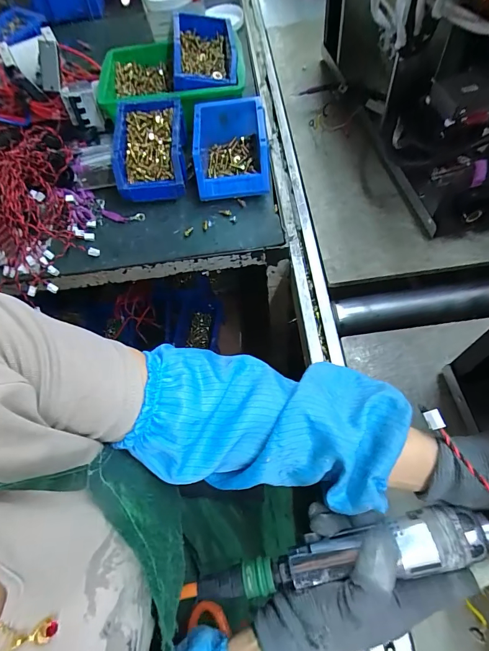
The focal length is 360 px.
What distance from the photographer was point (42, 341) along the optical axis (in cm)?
21.8

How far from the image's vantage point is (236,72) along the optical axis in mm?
596

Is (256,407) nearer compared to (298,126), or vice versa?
(256,407)

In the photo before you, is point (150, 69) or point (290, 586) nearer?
point (290, 586)

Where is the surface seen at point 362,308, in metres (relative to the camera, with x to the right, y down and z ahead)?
(0.167, -0.024, 0.504)

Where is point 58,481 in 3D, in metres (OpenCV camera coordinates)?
(-0.103, 0.086, 0.197)

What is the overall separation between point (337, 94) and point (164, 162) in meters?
0.370

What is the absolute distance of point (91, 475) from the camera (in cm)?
21.8

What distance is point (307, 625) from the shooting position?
253 millimetres

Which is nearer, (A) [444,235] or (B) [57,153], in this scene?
(A) [444,235]

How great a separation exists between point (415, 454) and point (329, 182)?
47.3cm

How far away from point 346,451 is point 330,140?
1.922 feet

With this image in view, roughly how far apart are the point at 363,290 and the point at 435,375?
0.147 meters

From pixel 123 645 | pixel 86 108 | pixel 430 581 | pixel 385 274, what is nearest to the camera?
pixel 123 645

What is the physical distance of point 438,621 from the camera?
0.324m

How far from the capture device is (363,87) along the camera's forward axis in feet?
2.143

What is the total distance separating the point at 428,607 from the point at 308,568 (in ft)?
0.287

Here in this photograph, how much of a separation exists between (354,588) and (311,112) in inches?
28.58

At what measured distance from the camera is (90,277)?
0.534 metres

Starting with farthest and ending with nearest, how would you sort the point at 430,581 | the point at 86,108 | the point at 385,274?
the point at 86,108 > the point at 385,274 > the point at 430,581

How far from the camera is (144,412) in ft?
0.814

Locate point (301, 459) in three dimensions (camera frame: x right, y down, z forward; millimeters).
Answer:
(45, 107, 284)

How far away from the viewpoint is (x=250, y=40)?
924mm
